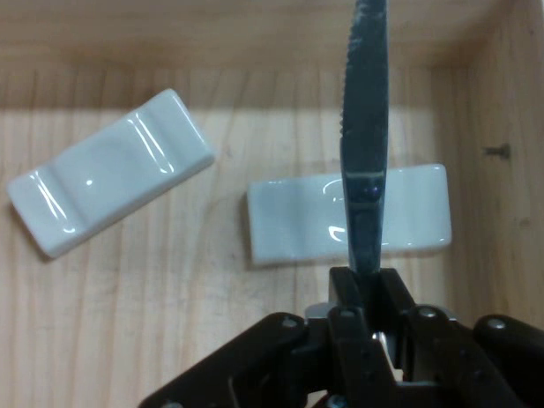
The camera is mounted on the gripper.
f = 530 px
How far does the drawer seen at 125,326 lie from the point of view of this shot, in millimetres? About 294 millimetres.
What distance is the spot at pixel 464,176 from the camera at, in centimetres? It's 31.1 centimetres away.
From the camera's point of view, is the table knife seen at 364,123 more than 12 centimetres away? Yes.
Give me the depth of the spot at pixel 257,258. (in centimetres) Depth: 28.6 centimetres.
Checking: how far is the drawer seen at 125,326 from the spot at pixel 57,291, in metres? ~0.043 metres
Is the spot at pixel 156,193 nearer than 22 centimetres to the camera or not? No.
